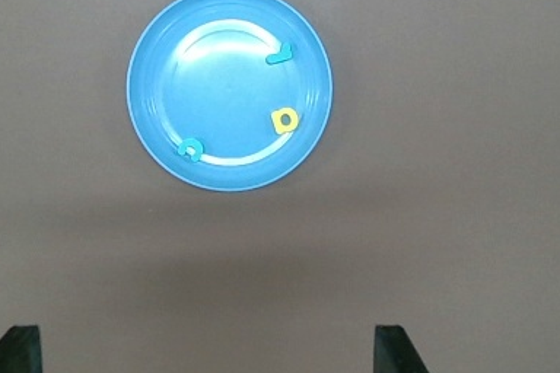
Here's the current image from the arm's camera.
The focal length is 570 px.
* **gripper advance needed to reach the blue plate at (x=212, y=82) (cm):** 41
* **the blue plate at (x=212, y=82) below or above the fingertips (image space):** above
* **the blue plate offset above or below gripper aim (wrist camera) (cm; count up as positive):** 7
